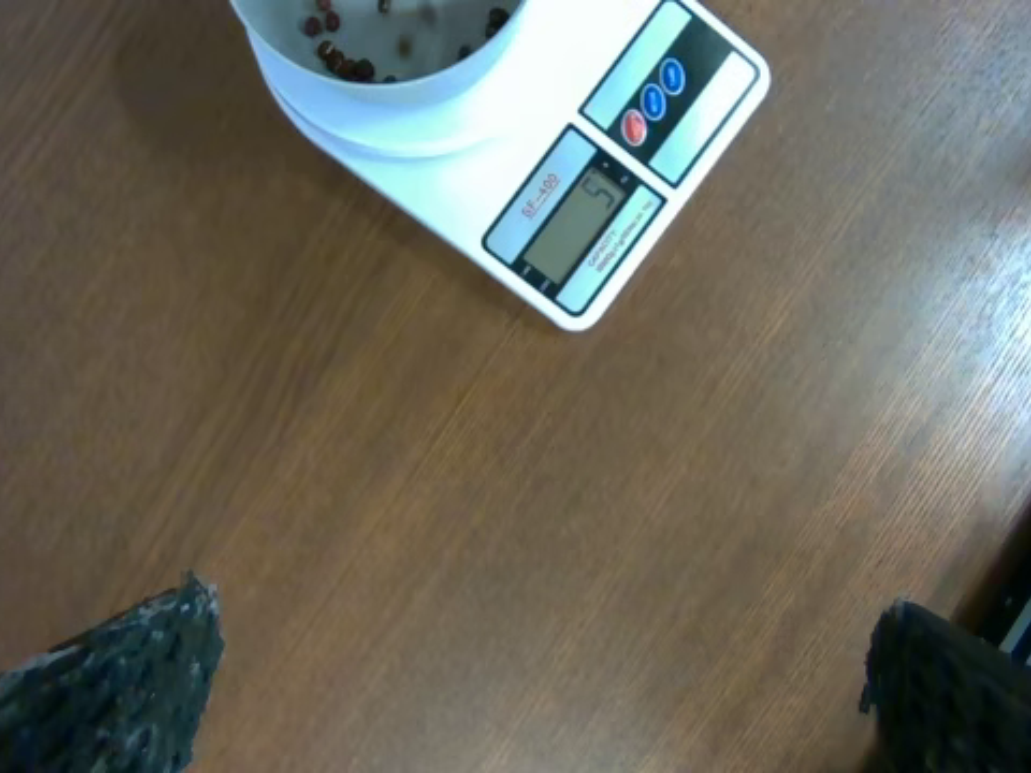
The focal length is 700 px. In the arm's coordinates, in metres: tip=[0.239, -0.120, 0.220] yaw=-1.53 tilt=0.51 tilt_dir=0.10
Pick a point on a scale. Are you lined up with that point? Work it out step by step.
Scale: at (546, 164)
Going straight down, the gripper lands at: (570, 484)
Error right in the image ≈ -0.011 m
Error up in the image ≈ 0.143 m
Image right, in the arm's axes = (cos(yaw), sin(yaw)) = (cos(-1.53), sin(-1.53)) = (0.041, -0.999)
Image up, in the arm's axes = (-sin(yaw), cos(yaw)) = (0.999, 0.041)
Move = error right × image right + error up × image up = -0.011 × (0.041, -0.999) + 0.143 × (0.999, 0.041) = (0.142, 0.017) m
Goal = tip + move = (0.239, -0.120) + (0.142, 0.017) = (0.381, -0.103) m
Distance to move = √(0.142² + 0.017²) = 0.143 m
Lined up (within 0.02 m)? 0.143 ≥ 0.02, so no
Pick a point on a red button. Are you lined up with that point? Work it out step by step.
Red button: at (632, 121)
Going straight down, the gripper lands at: (570, 484)
Error right in the image ≈ 0.028 m
Error up in the image ≈ 0.163 m
Image right, in the arm's axes = (cos(yaw), sin(yaw)) = (cos(-1.53), sin(-1.53)) = (0.041, -0.999)
Image up, in the arm's axes = (-sin(yaw), cos(yaw)) = (0.999, 0.041)
Move = error right × image right + error up × image up = 0.028 × (0.041, -0.999) + 0.163 × (0.999, 0.041) = (0.164, -0.021) m
Goal = tip + move = (0.239, -0.120) + (0.164, -0.021) = (0.403, -0.141) m
Distance to move = √(0.164² + (-0.021)²) = 0.165 m
Lined up (within 0.02 m)? 0.165 ≥ 0.02, so no
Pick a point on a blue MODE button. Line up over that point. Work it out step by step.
Blue MODE button: at (671, 71)
Going straight down, the gripper lands at: (570, 484)
Error right in the image ≈ 0.045 m
Error up in the image ≈ 0.185 m
Image right, in the arm's axes = (cos(yaw), sin(yaw)) = (cos(-1.53), sin(-1.53)) = (0.041, -0.999)
Image up, in the arm's axes = (-sin(yaw), cos(yaw)) = (0.999, 0.041)
Move = error right × image right + error up × image up = 0.045 × (0.041, -0.999) + 0.185 × (0.999, 0.041) = (0.187, -0.037) m
Goal = tip + move = (0.239, -0.120) + (0.187, -0.037) = (0.426, -0.157) m
Distance to move = √(0.187² + (-0.037)²) = 0.191 m
Already lined up (within 0.02 m)? 0.191 ≥ 0.02, so no
